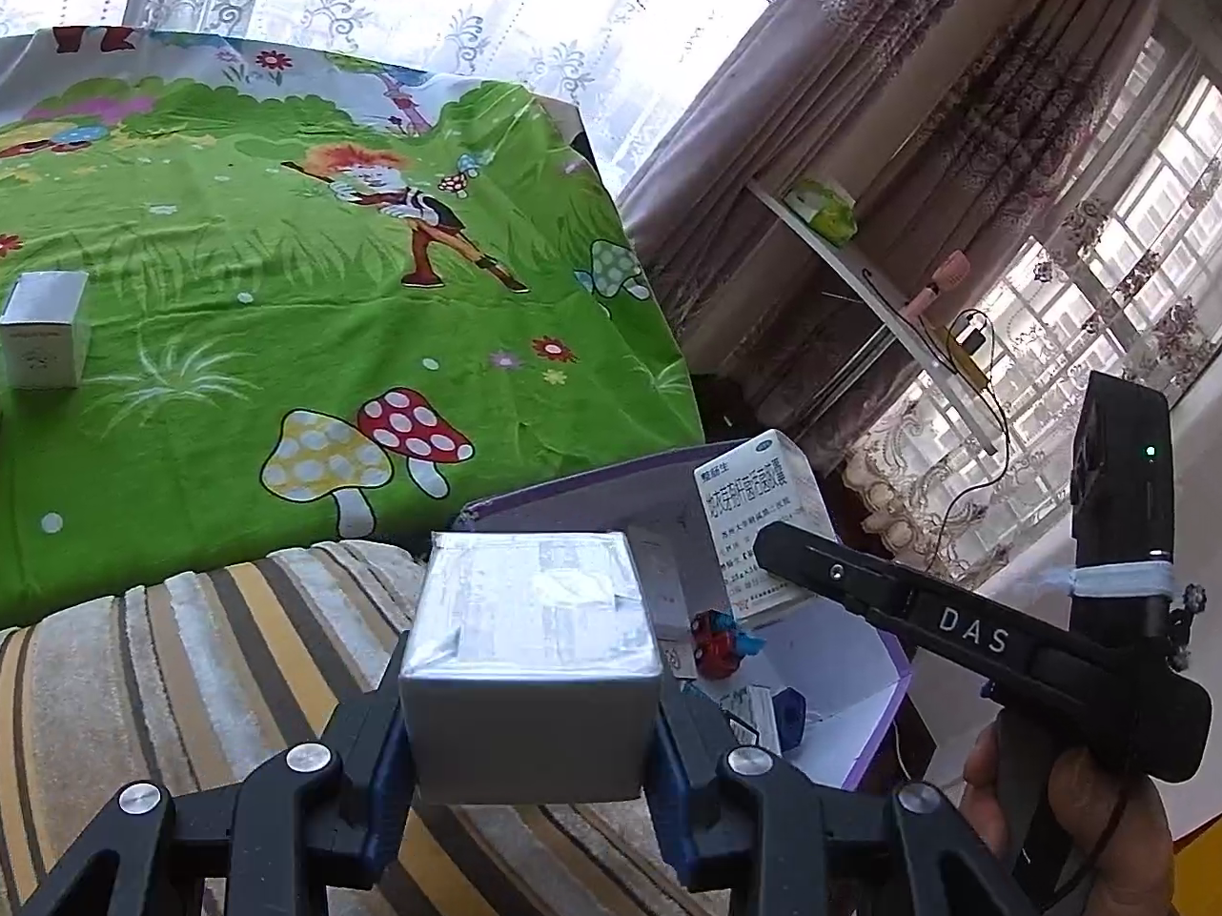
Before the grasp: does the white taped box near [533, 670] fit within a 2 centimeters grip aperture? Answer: no
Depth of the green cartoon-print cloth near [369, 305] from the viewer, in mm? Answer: 351 millimeters
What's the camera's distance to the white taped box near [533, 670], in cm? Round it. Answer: 8 centimeters
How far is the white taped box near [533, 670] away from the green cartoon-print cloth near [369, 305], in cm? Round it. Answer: 32 centimeters
